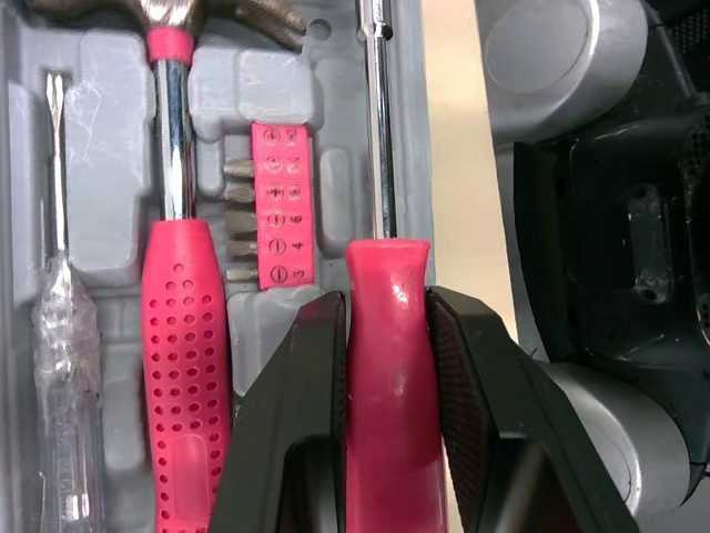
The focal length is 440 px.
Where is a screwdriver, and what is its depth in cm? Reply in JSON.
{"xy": [387, 366], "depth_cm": 8.5}
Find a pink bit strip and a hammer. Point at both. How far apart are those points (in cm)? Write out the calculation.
Pink bit strip: at (273, 205), depth ≈ 12.1 cm
Hammer: at (178, 301), depth ≈ 11.3 cm
Gap in the image plane ≈ 3.5 cm
Depth gap = 12.1 - 11.3 = 0.8 cm
Distance = √(gap in the image plane² + depth gap²) = √(3.5² + 0.8²) = 3.6 cm
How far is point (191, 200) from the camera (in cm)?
12.0
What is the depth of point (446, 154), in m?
0.15
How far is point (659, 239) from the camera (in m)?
0.21
